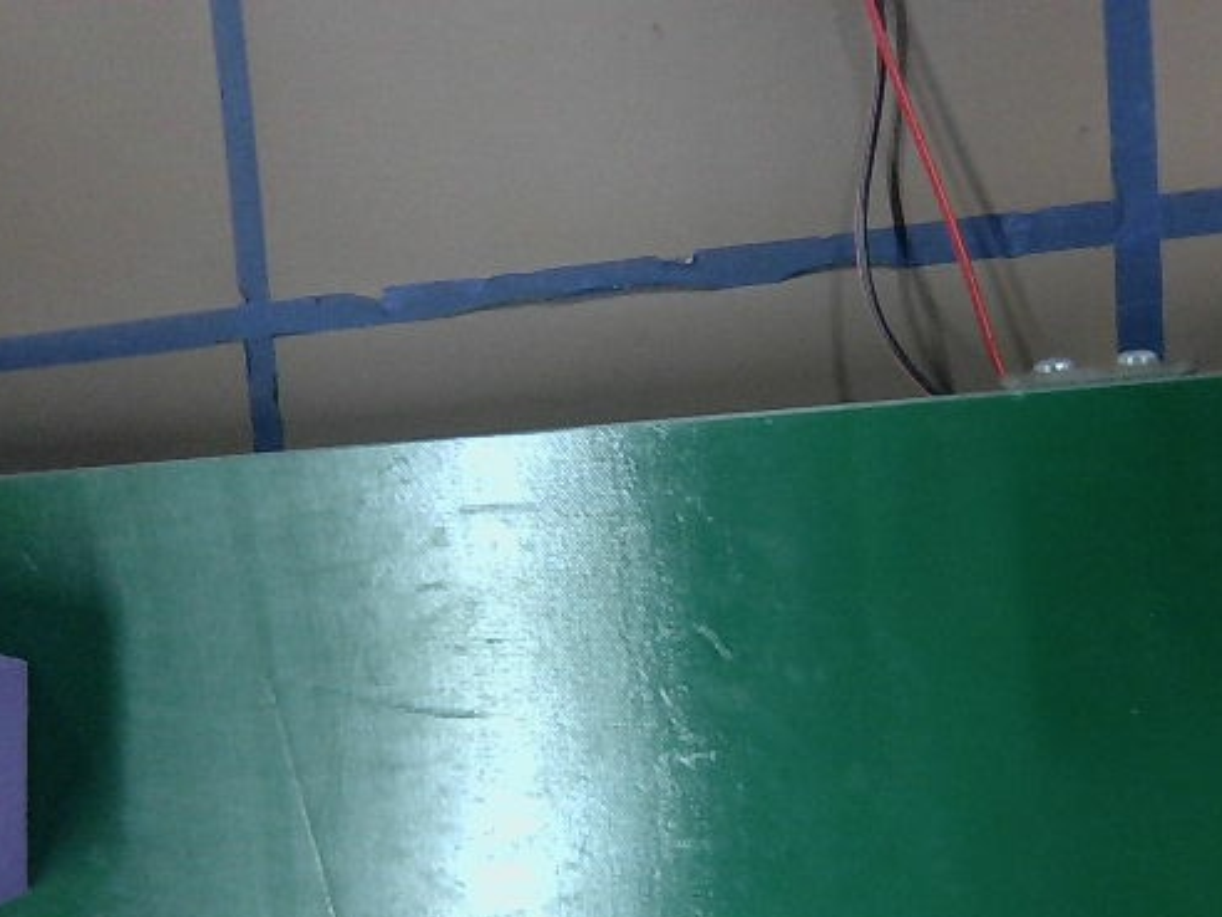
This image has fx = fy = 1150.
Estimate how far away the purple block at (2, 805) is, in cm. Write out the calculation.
Physical span: about 5.9 cm
Edge pixels: (2, 657), (2, 900)
Span in pixels = 900 - 657 = 243 px
Distance = focal length * physical span / span in pixels = 1150 * 5.9 / 243 = 27.9 cm
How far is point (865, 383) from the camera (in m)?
0.28
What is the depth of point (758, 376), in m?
0.29
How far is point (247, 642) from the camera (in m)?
0.26
